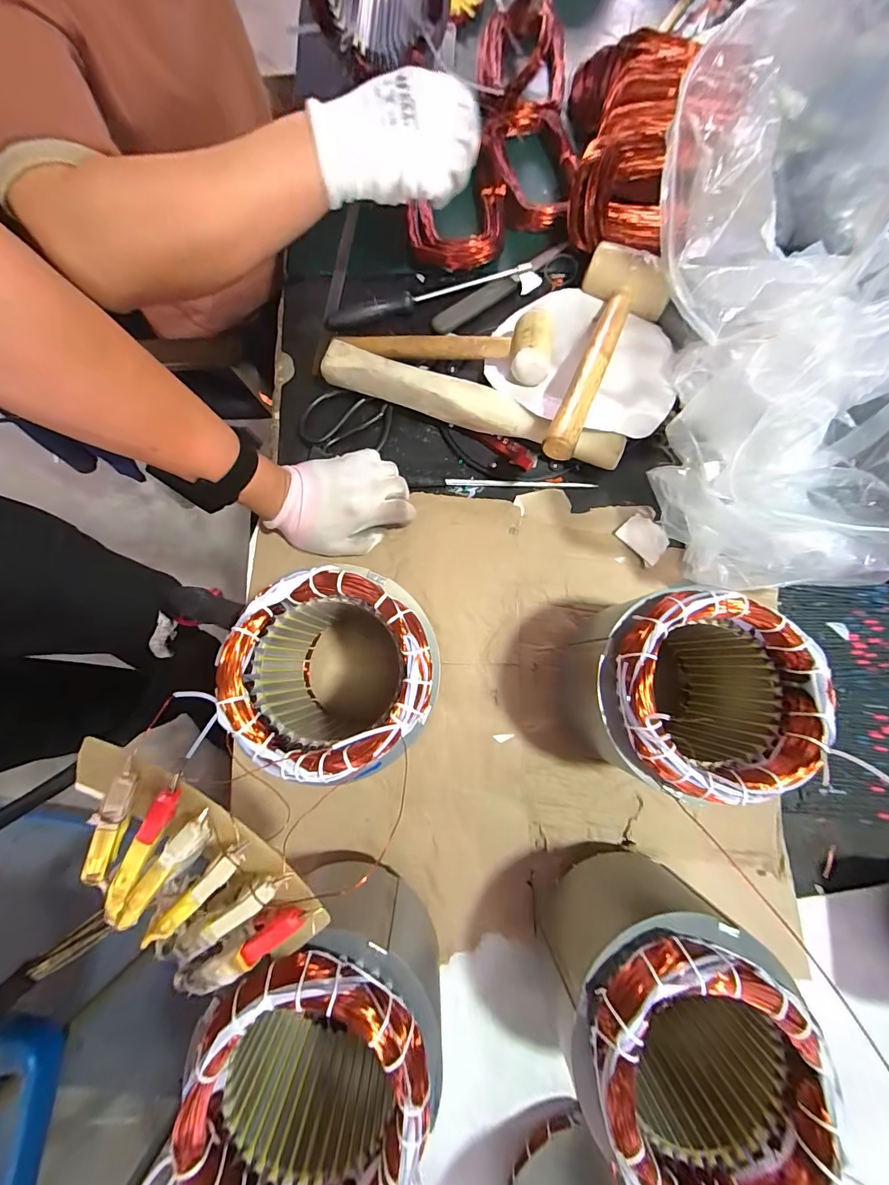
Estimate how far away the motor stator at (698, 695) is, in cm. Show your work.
Edge pixels: (563, 695), (836, 695)
Physical size ≈ 22.9 cm
Size in the image = 836 - 563 = 273 px
Focal length ≈ 420 px
Depth = focal length × physical size / size in the image = 420 × 22.9 / 273 = 35.2 cm
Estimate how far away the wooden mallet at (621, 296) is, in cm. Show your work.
Edge pixels: (619, 245), (564, 461)
Physical size ≈ 23.0 cm
Size in the image = √((619 - 564)² + (461 - 245)²) = 223 px
Depth = focal length × physical size / size in the image = 420 × 23.0 / 223 = 43.3 cm
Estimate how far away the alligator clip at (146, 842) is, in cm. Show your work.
Edge pixels: (178, 778), (105, 918)
Physical size ≈ 9.0 cm
Size in the image = √((178 - 105)² + (918 - 778)²) = 158 px
Depth = focal length × physical size / size in the image = 420 × 9.0 / 158 = 23.9 cm
